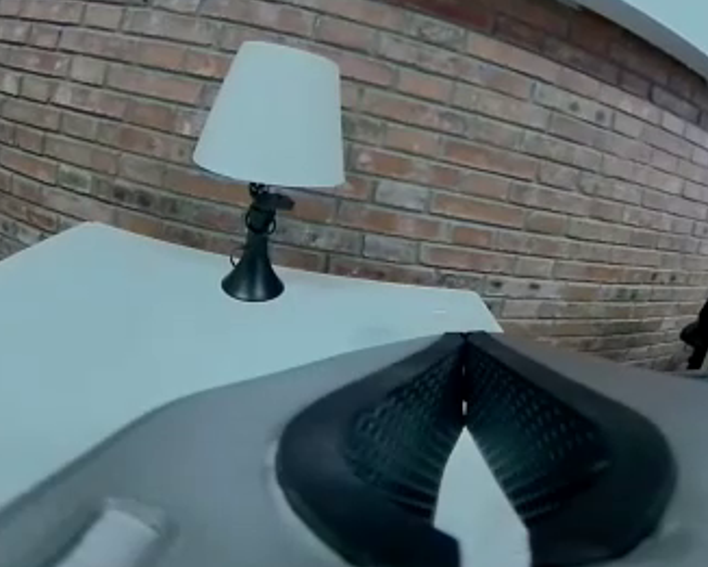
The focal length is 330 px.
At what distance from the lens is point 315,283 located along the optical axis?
61.8 cm

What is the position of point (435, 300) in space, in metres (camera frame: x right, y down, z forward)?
(0.148, 0.036, 0.615)

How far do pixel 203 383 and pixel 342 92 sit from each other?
1.707 ft

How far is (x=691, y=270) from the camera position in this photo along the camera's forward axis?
0.752m

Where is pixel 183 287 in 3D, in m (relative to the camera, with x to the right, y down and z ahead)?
(-0.262, 0.016, 0.528)

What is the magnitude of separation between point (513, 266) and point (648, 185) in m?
0.467

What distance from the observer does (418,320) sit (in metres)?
0.551

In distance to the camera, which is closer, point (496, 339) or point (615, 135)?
point (496, 339)

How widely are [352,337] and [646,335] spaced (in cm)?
103.4

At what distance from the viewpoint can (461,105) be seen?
567 millimetres

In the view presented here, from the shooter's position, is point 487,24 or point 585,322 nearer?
point 487,24

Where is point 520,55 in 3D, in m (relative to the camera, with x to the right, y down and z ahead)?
(0.326, -0.469, 0.505)

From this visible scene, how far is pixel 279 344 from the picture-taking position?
45.9cm

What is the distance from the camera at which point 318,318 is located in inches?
20.72

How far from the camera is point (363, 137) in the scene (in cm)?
60.8

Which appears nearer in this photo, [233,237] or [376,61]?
[376,61]

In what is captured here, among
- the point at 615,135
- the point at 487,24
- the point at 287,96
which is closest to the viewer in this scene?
the point at 287,96

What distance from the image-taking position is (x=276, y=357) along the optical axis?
0.437 metres

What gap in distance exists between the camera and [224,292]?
0.541 metres

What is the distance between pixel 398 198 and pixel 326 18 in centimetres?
39.0

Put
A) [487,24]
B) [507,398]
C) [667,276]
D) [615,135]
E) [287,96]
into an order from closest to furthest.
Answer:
[507,398] < [287,96] < [487,24] < [615,135] < [667,276]

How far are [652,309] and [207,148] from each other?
1.245 m

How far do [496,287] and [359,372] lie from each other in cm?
74.0
